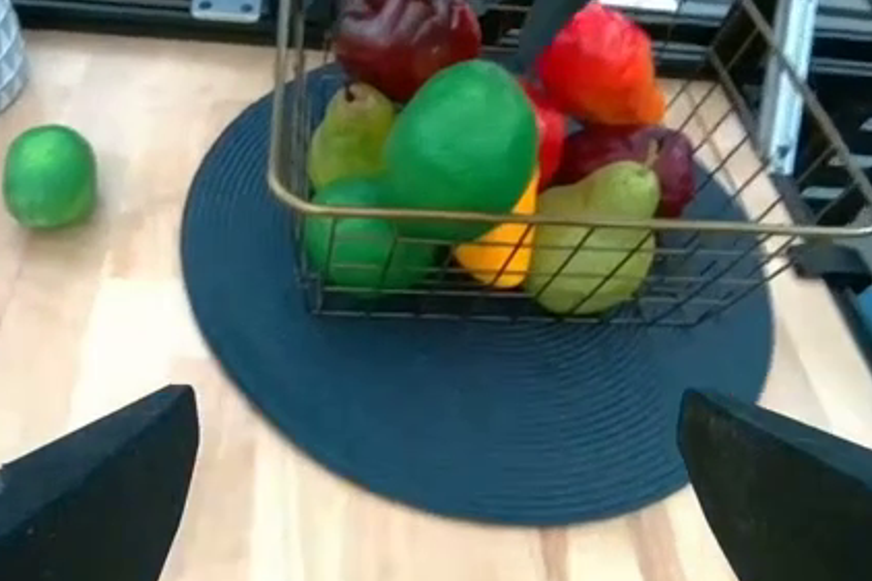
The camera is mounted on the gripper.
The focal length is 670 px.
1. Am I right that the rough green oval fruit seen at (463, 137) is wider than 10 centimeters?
No
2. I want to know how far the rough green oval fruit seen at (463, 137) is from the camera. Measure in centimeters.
28.1 centimeters
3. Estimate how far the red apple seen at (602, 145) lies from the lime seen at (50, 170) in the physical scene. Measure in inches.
12.6 inches
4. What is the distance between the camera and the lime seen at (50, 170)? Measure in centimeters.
36.8 centimeters
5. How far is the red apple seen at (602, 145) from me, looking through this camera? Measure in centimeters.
40.7 centimeters
